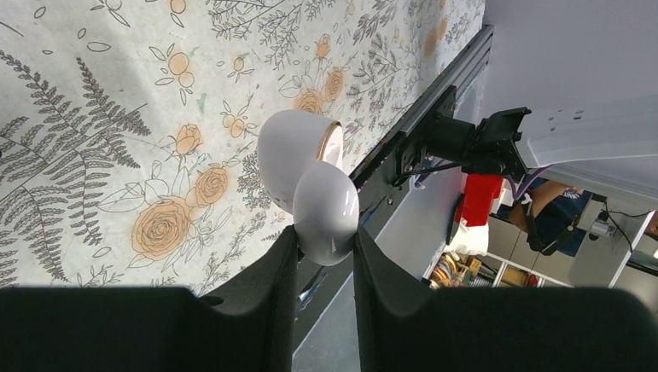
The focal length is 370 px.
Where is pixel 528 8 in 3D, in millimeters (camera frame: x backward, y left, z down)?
(-659, -366, -326)

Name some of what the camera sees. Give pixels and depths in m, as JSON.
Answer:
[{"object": "white charging case", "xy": [312, 180], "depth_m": 0.119}]

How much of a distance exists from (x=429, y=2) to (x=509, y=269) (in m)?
4.140

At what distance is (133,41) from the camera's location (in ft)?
0.578

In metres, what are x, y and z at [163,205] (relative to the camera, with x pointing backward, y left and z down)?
(-0.221, 0.100, 0.012)

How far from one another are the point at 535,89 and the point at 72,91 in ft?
2.662

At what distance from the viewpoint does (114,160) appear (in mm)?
188

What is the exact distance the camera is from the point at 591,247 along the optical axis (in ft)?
3.294

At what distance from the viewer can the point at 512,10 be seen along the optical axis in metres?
0.678

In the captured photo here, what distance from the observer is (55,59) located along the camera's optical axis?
153 mm

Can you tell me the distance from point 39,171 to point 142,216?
5.9cm

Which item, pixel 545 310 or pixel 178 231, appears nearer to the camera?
pixel 545 310

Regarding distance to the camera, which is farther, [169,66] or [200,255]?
[200,255]

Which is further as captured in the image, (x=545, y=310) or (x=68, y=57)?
(x=68, y=57)

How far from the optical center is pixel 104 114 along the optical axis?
0.176 metres

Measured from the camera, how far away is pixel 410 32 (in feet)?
1.378

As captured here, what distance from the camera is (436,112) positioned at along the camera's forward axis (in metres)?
0.554

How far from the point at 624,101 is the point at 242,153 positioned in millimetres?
406
